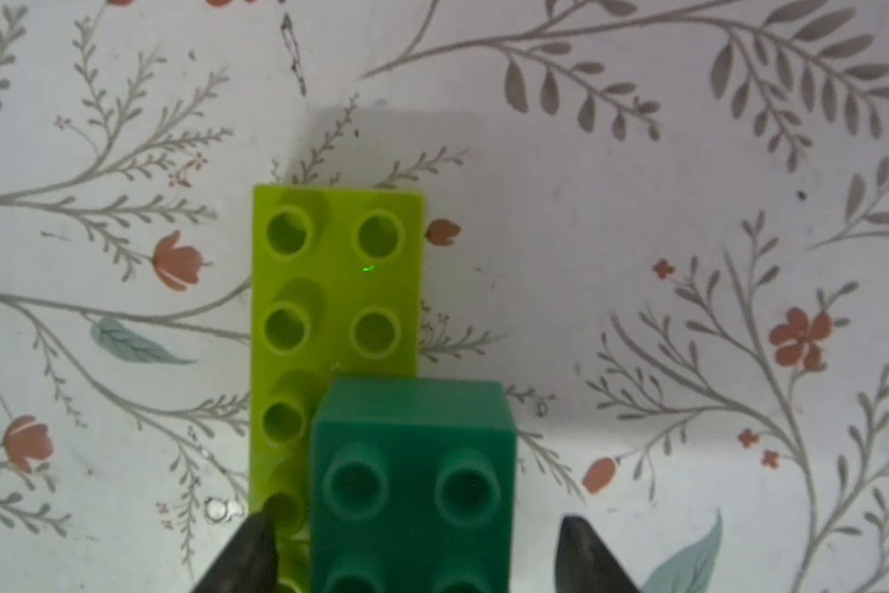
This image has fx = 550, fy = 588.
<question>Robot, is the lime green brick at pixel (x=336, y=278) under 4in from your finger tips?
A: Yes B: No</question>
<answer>A</answer>
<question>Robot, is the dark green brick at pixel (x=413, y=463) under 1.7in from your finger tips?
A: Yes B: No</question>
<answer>A</answer>
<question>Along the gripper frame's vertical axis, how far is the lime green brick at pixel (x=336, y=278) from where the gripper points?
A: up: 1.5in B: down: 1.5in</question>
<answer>A</answer>
